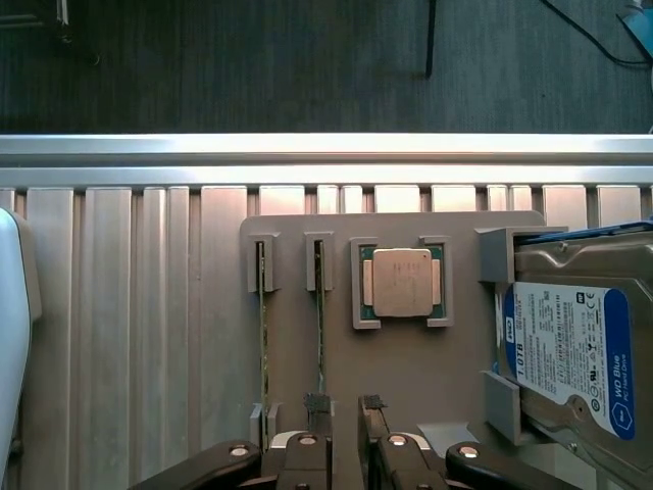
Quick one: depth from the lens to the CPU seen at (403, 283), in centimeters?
Roughly 25.5 centimeters from the viewpoint.
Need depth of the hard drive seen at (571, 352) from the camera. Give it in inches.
The camera is 7.3 inches from the hard drive seen at (571, 352).
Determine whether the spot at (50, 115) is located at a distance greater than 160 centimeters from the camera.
No
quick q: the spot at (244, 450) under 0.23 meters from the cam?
Yes
